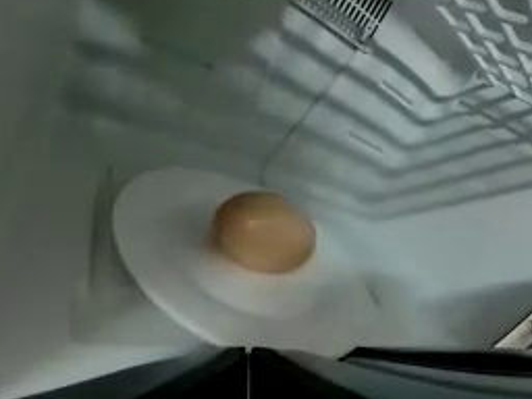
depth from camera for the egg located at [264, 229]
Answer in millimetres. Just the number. 152
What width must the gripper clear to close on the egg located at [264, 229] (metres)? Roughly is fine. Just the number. 0.05
